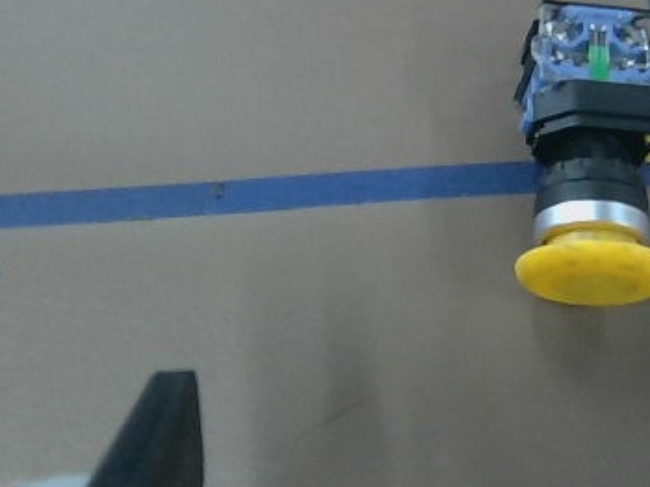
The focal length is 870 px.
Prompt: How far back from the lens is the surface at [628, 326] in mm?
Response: about 232 millimeters

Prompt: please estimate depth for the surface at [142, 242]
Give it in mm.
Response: about 240 millimeters

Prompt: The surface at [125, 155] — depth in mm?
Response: about 247 millimeters

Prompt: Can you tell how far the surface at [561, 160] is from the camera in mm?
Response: about 224 millimeters

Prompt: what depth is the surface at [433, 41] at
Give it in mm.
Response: about 258 millimeters

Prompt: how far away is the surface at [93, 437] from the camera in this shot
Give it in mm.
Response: about 225 millimeters

